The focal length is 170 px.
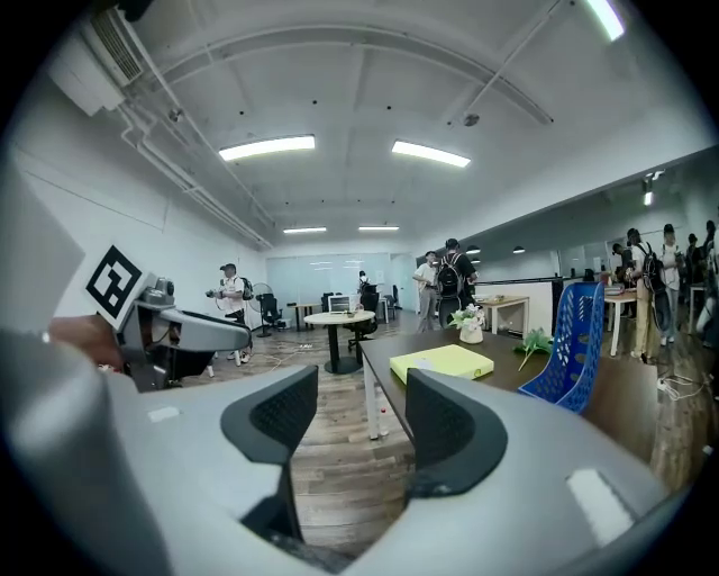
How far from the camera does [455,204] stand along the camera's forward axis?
373.0 cm

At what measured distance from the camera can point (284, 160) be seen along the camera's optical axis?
2695 mm

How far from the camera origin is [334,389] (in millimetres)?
1680

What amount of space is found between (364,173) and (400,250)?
322.1 cm

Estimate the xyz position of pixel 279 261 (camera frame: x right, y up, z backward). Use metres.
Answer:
(-2.811, 0.821, -5.355)

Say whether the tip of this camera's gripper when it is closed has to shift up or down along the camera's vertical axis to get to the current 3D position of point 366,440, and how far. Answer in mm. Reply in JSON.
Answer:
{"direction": "down", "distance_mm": 1062}

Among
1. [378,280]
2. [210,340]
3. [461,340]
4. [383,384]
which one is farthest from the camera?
[378,280]

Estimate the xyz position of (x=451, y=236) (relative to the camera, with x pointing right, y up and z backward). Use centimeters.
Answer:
(237.2, 131.7, -416.1)

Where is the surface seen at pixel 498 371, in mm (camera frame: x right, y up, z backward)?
(487, -308, -475)

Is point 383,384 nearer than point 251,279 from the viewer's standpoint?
Yes

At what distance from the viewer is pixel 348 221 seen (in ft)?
18.975

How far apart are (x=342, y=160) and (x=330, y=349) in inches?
136.18

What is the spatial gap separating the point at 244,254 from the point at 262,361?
10.925 feet

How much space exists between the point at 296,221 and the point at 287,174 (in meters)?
2.273

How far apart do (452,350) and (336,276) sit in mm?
5171

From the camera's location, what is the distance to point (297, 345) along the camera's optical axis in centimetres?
324.7

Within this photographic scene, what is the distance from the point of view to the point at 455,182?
3507 millimetres

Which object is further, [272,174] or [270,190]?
[270,190]

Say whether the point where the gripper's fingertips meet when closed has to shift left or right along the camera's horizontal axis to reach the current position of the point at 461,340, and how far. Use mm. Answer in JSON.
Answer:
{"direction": "right", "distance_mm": 573}

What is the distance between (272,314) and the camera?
14.893 feet

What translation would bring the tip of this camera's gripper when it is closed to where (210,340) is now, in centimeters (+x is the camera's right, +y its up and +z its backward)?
(-13.4, 0.2, -1.6)

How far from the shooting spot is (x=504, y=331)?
217.0cm

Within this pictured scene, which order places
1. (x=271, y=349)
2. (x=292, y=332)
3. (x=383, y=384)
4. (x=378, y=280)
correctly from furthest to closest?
(x=378, y=280), (x=292, y=332), (x=271, y=349), (x=383, y=384)

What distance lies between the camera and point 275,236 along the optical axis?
5.369 meters

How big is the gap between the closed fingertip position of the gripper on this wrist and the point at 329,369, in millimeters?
2309

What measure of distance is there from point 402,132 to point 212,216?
418.6 centimetres

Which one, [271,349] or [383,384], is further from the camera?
[271,349]
